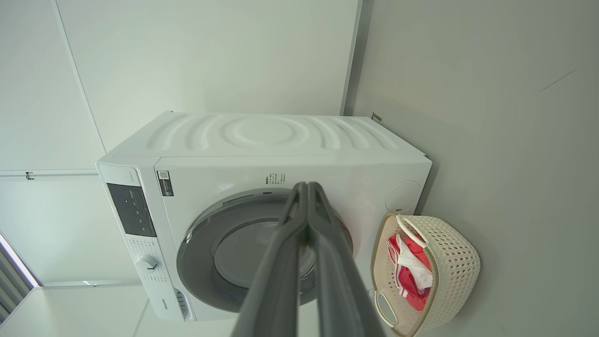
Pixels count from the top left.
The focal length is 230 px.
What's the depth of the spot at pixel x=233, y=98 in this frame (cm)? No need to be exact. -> 99 centimeters.
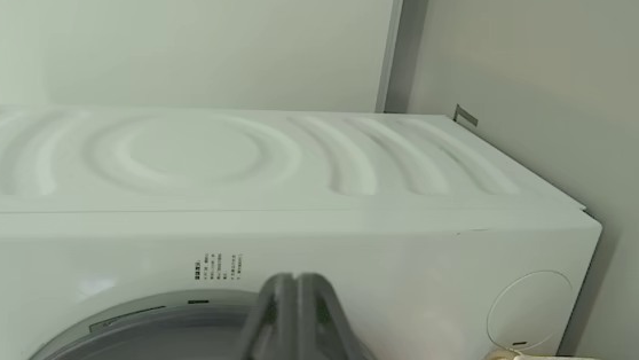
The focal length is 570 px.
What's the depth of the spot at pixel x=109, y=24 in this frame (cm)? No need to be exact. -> 99 centimeters.
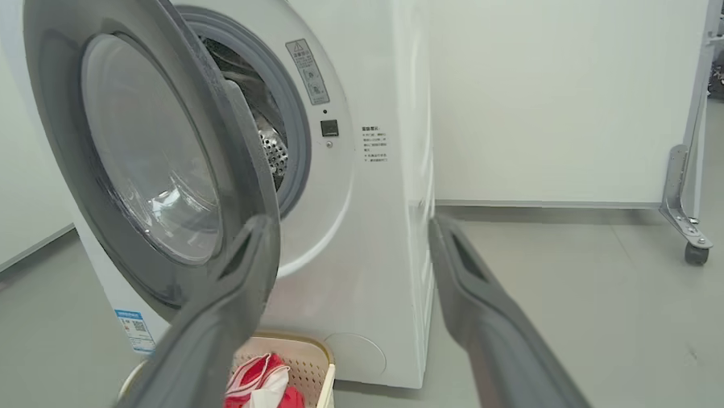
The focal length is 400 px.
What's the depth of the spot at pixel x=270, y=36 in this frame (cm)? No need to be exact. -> 46 centimeters.
